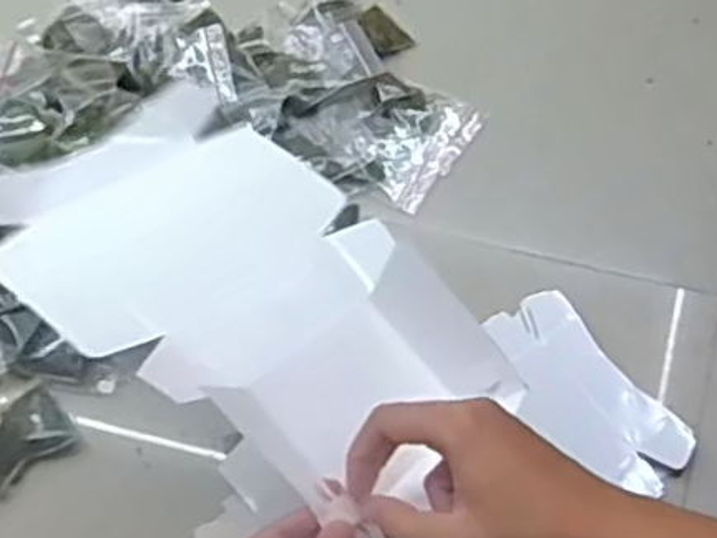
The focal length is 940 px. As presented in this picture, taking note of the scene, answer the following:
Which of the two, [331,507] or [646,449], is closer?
[331,507]

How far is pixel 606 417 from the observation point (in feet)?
2.143

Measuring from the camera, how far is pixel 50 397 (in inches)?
29.05

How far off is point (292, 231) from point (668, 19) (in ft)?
1.457

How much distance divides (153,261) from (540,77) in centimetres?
42.2

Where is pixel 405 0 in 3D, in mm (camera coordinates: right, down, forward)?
(46, -244, 864)

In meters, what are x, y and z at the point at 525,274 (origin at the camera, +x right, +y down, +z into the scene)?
(0.130, 0.004, 0.717)

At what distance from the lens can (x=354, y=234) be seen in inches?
21.79

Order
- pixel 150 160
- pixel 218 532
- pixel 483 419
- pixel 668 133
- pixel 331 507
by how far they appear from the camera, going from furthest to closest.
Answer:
pixel 668 133
pixel 218 532
pixel 150 160
pixel 331 507
pixel 483 419

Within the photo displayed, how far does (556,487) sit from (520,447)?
0.076ft

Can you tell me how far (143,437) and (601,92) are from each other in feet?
1.517

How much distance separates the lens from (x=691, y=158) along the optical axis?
75.1cm

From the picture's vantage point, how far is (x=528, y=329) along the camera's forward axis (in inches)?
27.26

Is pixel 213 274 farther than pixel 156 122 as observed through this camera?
No

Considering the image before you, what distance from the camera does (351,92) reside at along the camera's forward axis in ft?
2.622

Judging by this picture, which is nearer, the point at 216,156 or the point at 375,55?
the point at 216,156

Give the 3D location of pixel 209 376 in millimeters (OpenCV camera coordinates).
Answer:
(-74, 56, 505)

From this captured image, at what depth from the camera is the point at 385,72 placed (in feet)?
2.641

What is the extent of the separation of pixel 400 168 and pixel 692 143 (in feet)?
0.805

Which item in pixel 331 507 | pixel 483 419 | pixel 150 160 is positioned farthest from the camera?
pixel 150 160

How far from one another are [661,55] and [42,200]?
0.506 metres

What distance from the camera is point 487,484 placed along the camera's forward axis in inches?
15.38

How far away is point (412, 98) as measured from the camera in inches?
31.87
